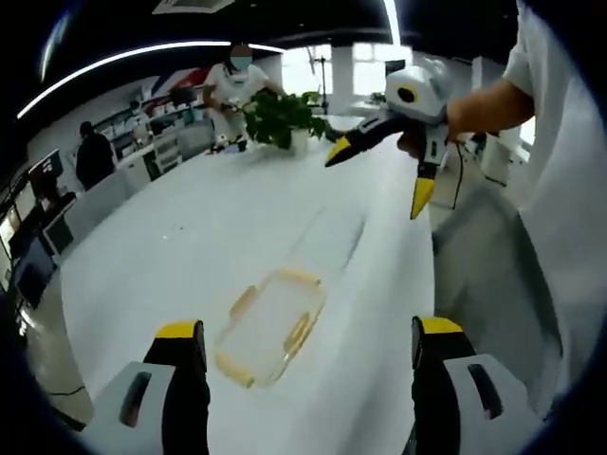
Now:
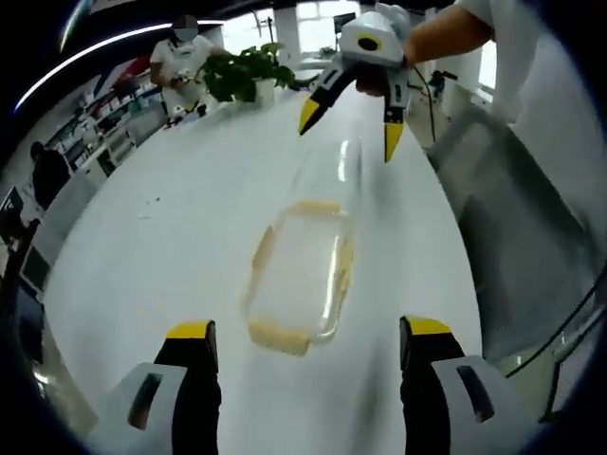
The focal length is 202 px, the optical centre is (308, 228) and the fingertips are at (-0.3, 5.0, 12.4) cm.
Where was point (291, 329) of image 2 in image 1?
[241, 368]
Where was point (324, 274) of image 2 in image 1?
[281, 337]
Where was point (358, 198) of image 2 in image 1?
[342, 274]
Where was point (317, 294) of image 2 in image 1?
[270, 350]
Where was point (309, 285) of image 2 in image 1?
[267, 341]
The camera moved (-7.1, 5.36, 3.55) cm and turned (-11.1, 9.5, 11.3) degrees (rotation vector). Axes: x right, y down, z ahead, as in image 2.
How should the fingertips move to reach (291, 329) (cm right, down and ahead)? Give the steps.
In image 1: (241, 368)
Lens distortion: too large to triangulate
Depth by eye ~ 19.2 cm
Right of the camera ~ -1.8 cm
Down from the camera ~ 10.6 cm
From the fingertips = (right, down, depth) - fingertips = (-1.8, 10.6, 19.2) - (-0.3, 5.0, 12.4) = (-1.5, 5.6, 6.8) cm
Between the fingers? no
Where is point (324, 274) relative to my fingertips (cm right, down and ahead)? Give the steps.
In image 1: (281, 337)
Lens distortion: significant, but it mostly cancels in the depth
Without the rotation = (281, 337) rotated by (11.1, -9.5, -11.3) degrees = (267, 299)
Parallax in x = 267 - 324 = -57 px
Pixels from centre = 267 - 308 = -41 px
Depth = (focal length * move right - pixels from centre * move ahead) / parallax = (202 * (-7.1) - (-41) * 3.55) / (-57) = (-1434.2 - (-145.55)) / (-57) = -1288.65 / (-57) = 22.6 cm
Right of the camera = (x - centre x) * depth / focal length = (324 - 308) * 22.6 / 202 = 1.8 cm
Down from the camera = (y - centre y) * depth / focal length = (274 - 228) * 22.6 / 202 = 5.1 cm
From the fingertips = (right, down, depth) - fingertips = (1.8, 5.1, 22.6) - (-0.3, 5.0, 12.4) = (2.1, 0.1, 10.2) cm
Between the fingers? no
